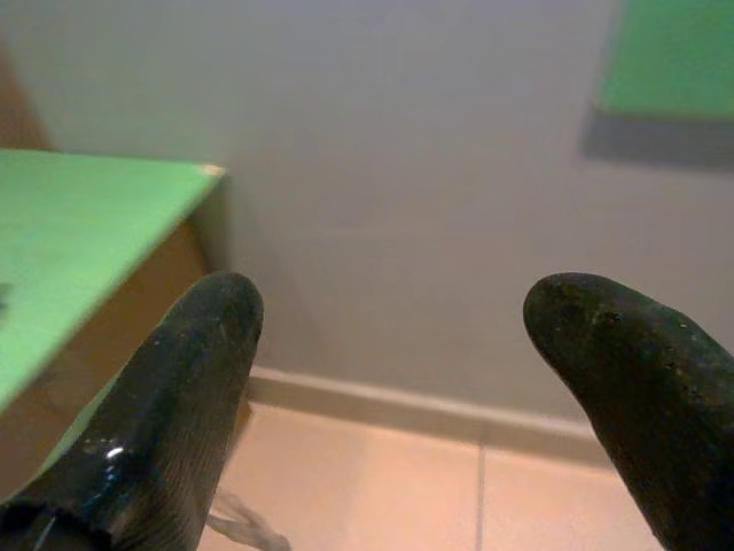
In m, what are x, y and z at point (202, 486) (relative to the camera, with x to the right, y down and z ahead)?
(-0.024, 0.031, 0.067)

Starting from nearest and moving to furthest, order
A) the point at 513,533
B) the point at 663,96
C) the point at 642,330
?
1. the point at 642,330
2. the point at 663,96
3. the point at 513,533

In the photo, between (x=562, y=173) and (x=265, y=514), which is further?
(x=265, y=514)

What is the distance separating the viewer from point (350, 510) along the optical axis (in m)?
0.78

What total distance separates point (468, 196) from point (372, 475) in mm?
542

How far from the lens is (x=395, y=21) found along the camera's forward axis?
43.4cm

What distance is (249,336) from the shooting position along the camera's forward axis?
0.09 metres

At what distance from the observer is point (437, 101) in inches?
18.58

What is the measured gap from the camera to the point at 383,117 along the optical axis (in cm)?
49.7

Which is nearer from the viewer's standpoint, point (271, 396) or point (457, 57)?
point (457, 57)

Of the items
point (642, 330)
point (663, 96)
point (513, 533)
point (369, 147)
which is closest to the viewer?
point (642, 330)

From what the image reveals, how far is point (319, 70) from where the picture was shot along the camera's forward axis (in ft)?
1.57

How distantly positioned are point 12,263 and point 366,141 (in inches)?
14.40

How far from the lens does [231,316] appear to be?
0.08 meters

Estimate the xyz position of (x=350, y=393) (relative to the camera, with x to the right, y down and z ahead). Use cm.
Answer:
(-3.0, 21.7, 82.2)

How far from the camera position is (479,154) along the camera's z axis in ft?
1.63

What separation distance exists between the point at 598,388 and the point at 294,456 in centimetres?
84.5

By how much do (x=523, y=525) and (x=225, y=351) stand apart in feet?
2.73

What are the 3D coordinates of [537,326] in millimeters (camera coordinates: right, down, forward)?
(36, 12, 98)

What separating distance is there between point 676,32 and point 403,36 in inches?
9.00

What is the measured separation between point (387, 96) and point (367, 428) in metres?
0.62

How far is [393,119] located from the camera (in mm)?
495

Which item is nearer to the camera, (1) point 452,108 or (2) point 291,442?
(1) point 452,108
